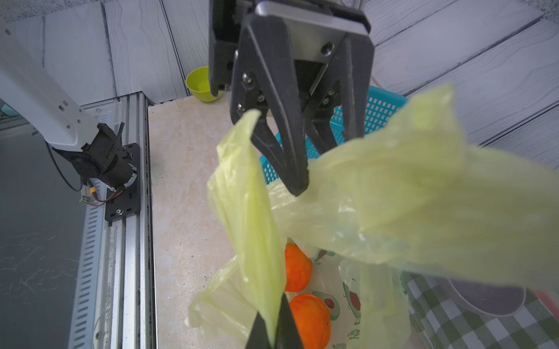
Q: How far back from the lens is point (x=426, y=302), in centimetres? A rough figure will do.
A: I'd say 33 centimetres.
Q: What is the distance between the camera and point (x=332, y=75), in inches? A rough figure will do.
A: Its depth is about 5 inches.
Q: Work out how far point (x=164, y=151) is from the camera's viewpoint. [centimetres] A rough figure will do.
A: Roughly 53 centimetres from the viewpoint.
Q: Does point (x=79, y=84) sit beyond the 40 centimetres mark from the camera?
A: Yes.
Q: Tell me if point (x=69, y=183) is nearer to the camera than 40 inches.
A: Yes.
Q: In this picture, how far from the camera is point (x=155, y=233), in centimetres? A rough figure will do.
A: Its depth is about 43 centimetres.
